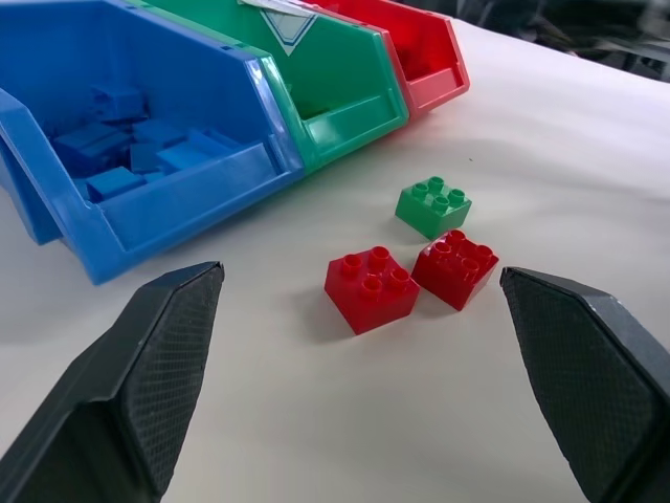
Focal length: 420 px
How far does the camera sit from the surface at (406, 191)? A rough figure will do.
10 in

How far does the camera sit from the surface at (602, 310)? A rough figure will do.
3 in

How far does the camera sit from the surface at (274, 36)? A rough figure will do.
13 in

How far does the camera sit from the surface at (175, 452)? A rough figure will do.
3 in

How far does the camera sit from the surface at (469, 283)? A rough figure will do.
8 in

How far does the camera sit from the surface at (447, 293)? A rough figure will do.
8 in

